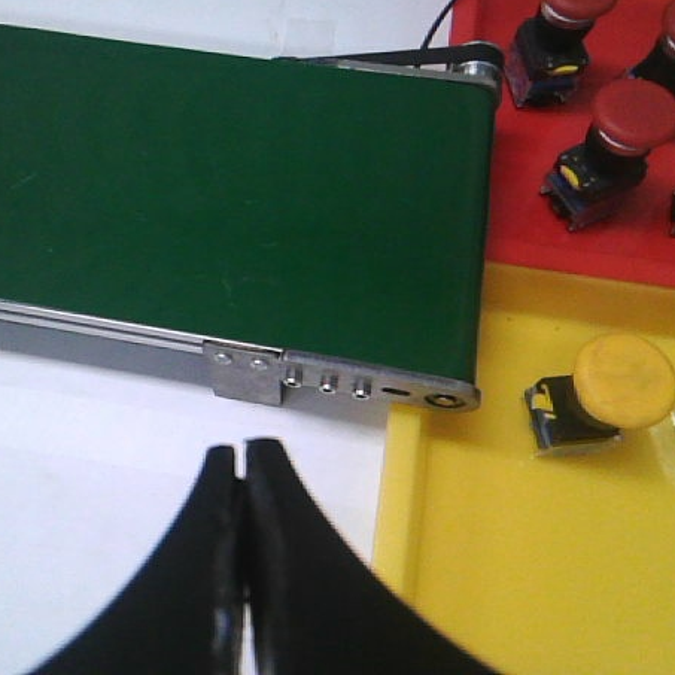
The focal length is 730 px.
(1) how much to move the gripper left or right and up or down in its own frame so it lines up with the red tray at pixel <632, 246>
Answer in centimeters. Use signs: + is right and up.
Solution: [+20.1, -3.8]
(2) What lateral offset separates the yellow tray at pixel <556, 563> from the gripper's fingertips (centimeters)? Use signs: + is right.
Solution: +13.6
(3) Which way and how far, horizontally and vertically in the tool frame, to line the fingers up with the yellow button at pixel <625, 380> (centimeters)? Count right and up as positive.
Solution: [+14.3, -5.6]
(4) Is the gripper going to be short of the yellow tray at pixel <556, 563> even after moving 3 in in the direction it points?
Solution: Yep
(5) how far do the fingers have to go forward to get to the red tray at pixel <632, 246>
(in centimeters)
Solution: 27.5
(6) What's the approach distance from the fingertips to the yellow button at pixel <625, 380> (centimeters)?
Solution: 15.6
